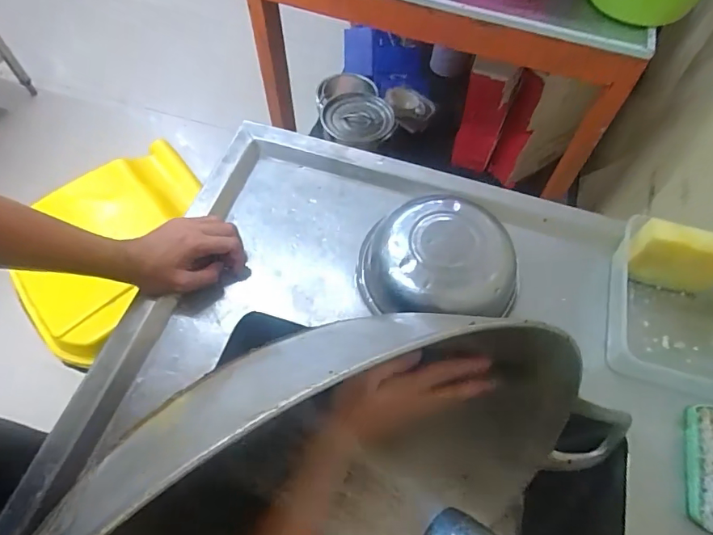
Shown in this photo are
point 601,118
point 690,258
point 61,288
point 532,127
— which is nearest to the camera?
point 690,258

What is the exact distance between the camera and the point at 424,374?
45.0cm

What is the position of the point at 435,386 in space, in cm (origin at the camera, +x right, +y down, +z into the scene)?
(7.6, 11.5, 44.9)

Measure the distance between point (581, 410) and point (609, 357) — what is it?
0.100 meters

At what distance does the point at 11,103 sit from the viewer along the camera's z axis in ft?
6.014

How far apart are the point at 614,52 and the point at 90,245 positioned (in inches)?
34.46

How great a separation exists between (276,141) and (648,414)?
58.1cm

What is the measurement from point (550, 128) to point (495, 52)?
45.0 cm

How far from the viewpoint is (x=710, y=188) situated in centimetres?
110.3

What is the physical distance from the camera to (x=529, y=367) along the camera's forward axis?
1.457 ft

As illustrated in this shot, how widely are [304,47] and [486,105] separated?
0.932m

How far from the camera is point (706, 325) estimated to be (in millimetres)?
559

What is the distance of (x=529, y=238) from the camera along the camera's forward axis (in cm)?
61.8

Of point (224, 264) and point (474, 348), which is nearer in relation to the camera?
point (474, 348)

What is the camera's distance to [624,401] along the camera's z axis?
1.706 feet

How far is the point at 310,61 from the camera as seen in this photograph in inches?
75.60

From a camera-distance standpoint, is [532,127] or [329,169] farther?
[532,127]

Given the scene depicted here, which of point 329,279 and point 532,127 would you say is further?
point 532,127

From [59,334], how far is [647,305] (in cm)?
90.3

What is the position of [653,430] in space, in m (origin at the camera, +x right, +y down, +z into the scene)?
(0.329, 0.180, 0.508)

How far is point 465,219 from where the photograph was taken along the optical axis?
55.4cm

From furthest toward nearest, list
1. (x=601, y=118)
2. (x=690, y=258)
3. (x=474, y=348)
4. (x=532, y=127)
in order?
(x=532, y=127)
(x=601, y=118)
(x=690, y=258)
(x=474, y=348)

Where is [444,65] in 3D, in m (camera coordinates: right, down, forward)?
(0.321, -0.737, 1.722)
